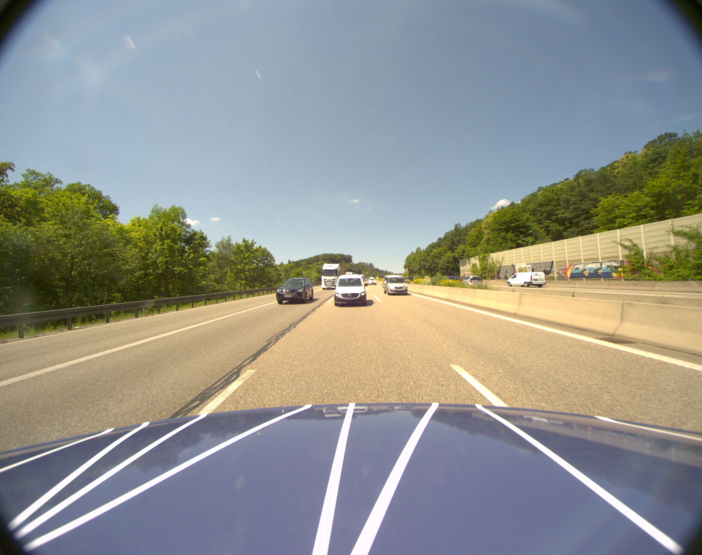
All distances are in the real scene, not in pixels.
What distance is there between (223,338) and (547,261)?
4064 centimetres

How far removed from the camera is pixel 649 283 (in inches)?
797

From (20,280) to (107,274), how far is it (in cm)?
419

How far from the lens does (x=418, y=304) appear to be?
14.9 metres

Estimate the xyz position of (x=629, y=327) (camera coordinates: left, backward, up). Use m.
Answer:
(-6.21, -5.53, -1.05)

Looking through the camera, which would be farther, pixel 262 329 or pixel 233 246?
pixel 233 246

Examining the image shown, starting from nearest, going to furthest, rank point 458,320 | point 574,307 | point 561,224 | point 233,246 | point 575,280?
point 574,307 < point 458,320 < point 575,280 < point 233,246 < point 561,224

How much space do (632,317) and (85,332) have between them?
51.9 ft

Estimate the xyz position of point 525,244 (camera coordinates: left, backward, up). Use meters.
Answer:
(-31.89, -45.47, 6.67)

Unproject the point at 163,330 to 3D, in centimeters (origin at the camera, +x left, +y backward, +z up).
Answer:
(661, -863, -176)

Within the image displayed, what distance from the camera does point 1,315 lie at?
1470 centimetres

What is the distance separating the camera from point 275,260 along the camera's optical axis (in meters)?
47.2

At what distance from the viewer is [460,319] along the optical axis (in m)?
9.38

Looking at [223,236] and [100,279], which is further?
[223,236]

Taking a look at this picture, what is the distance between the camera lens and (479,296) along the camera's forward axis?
12416 mm

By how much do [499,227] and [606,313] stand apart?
48712 mm

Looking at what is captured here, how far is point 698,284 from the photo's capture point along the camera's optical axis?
17320 mm

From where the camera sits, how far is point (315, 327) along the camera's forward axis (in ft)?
27.9

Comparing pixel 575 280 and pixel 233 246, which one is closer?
pixel 575 280

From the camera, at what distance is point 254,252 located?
3765 centimetres

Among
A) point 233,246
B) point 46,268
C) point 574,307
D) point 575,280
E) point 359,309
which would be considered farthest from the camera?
point 233,246

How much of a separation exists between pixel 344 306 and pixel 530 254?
35.4 m

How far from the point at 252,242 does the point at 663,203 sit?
52.0m
